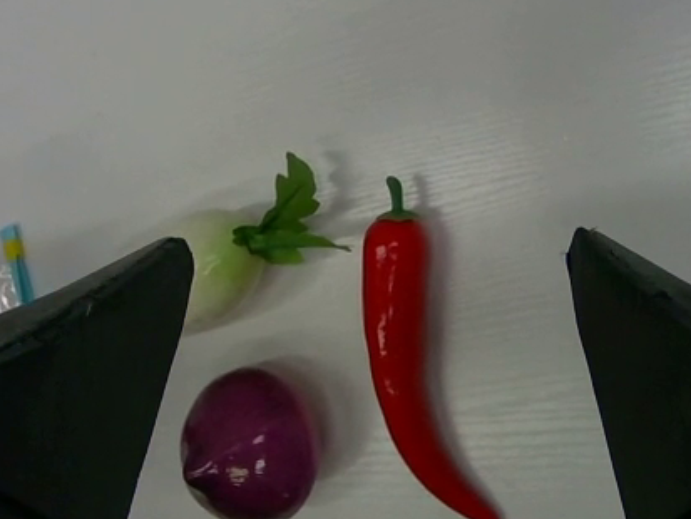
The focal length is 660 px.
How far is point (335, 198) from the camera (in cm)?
35.2
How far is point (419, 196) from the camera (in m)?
0.334
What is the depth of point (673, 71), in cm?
28.9
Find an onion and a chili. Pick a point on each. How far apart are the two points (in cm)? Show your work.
Onion: pixel (251, 451), depth ≈ 30.9 cm
Chili: pixel (395, 241), depth ≈ 31.0 cm
Gap in the image plane ≈ 12.0 cm
Depth gap = 31.0 − 30.9 = 0.1 cm
Distance = √(gap in the image plane² + depth gap²) = √(12.0² + 0.1²) = 12.0 cm
